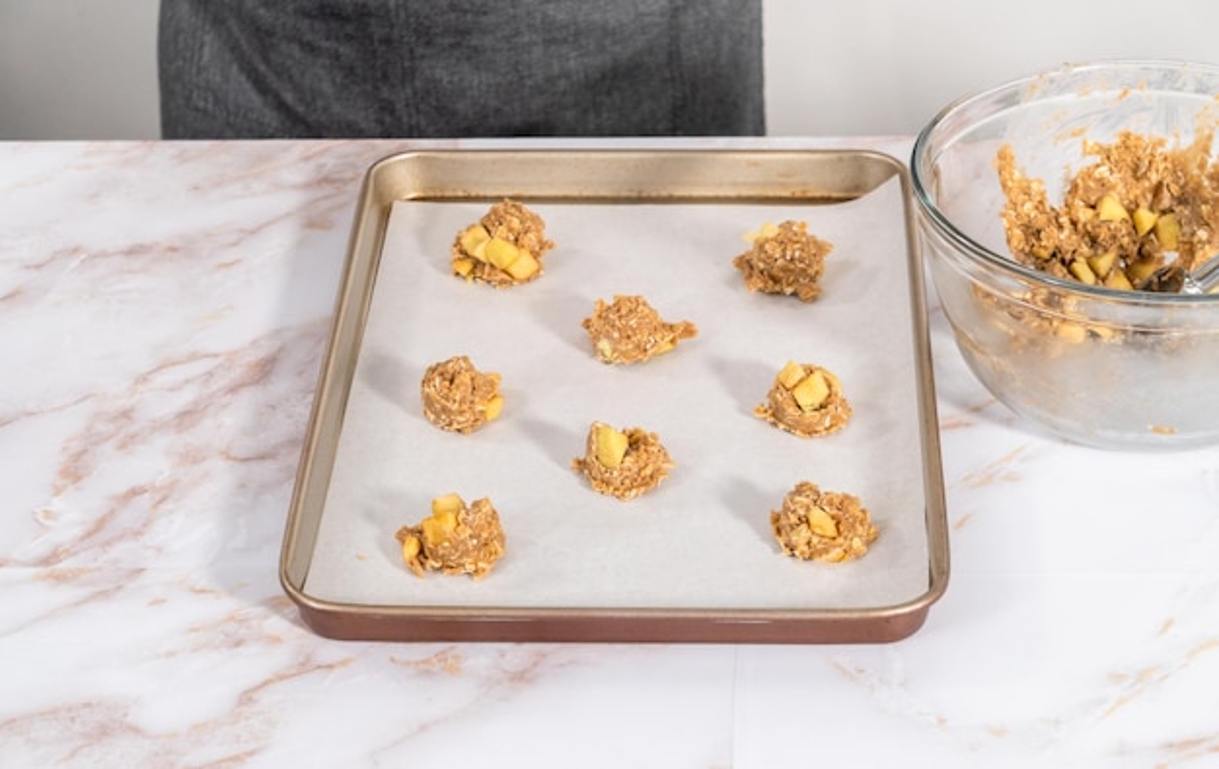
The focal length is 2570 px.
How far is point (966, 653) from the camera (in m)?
1.266
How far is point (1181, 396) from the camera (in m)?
1.310
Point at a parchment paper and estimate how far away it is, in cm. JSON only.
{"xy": [657, 398], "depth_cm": 138.7}
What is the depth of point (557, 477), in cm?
133.8
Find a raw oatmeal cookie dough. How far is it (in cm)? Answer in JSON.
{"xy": [631, 331], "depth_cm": 138.9}
